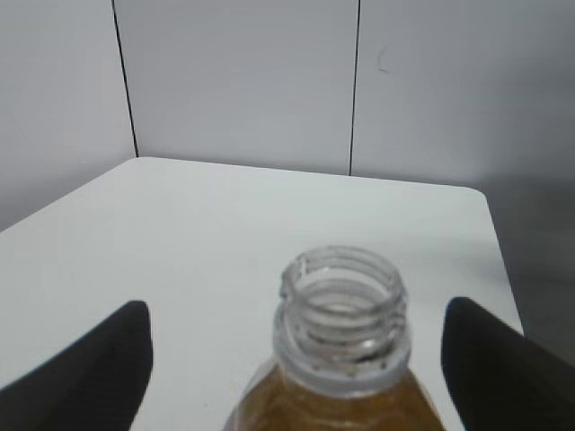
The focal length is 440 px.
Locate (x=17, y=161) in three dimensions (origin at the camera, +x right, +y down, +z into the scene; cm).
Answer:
(-33.4, -4.9, 55.1)

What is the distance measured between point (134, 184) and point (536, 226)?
55.4 centimetres

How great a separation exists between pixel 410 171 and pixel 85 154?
1.523 feet

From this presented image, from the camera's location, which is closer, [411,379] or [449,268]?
[411,379]

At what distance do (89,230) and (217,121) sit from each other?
10.06 inches

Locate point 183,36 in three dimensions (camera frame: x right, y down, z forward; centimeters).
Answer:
(-14.6, -23.2, 62.7)

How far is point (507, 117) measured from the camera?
1.849 feet

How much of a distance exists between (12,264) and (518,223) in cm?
61.4

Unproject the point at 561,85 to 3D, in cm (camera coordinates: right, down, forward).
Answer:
(32.7, -13.8, 53.4)

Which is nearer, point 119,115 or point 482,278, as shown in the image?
point 482,278

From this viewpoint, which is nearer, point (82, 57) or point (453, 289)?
point (453, 289)

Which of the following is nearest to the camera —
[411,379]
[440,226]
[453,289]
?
[411,379]

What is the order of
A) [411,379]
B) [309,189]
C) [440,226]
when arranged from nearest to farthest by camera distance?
[411,379] < [440,226] < [309,189]

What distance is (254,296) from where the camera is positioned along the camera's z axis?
0.391m

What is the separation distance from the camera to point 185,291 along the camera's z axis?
0.399m

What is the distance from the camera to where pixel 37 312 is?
0.373 metres

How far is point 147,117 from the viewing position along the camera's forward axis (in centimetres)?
69.3

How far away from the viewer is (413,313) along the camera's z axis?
37.4cm

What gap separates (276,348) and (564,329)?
0.539m

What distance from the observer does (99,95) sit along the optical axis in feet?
2.113

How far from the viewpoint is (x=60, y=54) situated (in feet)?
1.900

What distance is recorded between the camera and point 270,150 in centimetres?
66.6

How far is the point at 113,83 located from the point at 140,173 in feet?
0.470
